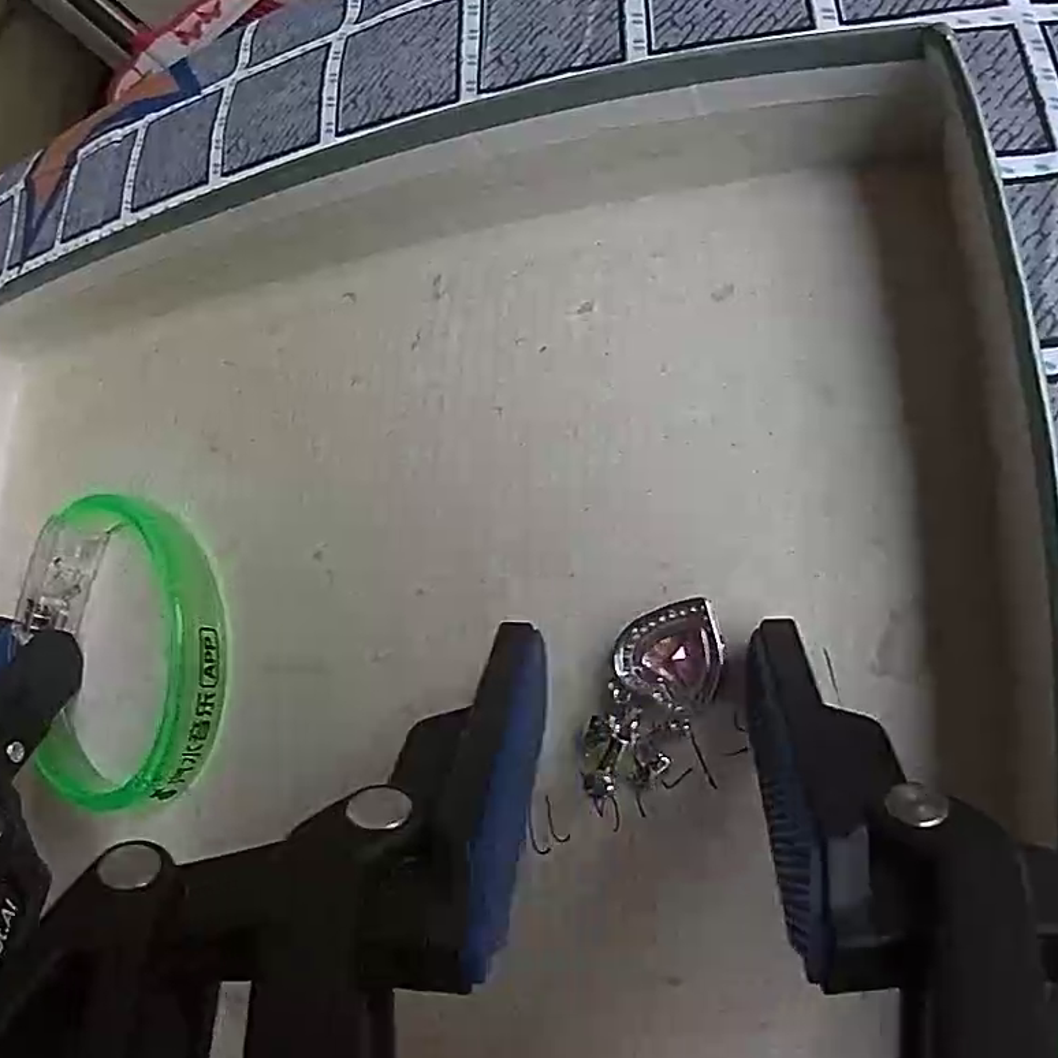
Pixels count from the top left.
Q: Need depth of the small charm seen at <666, 662> from the camera.
Options: 27.3cm | 56.8cm | 13.1cm
A: 13.1cm
Q: Not the length, the width: how wide is the small charm seen at <666, 662>?
A: 1.5cm
